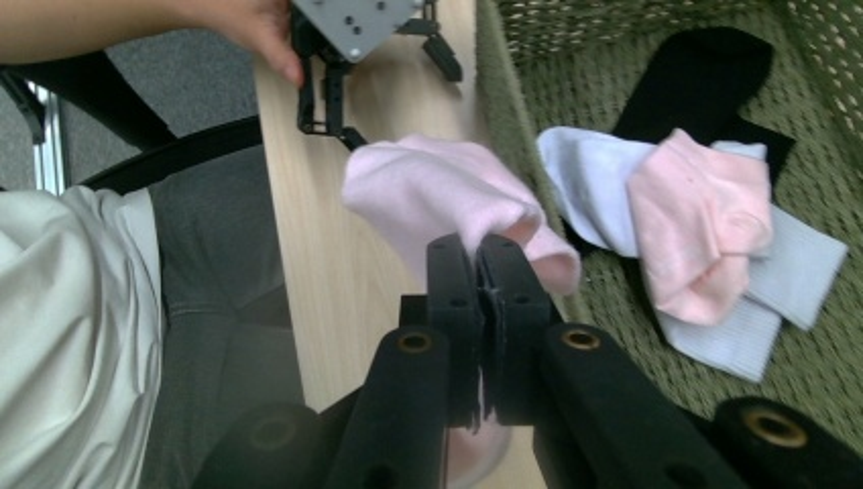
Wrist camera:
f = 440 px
- What is the longest measurement of the pink cloth @ (697, 188)? Report lengths in centimeters. Digits only.
= 11.8
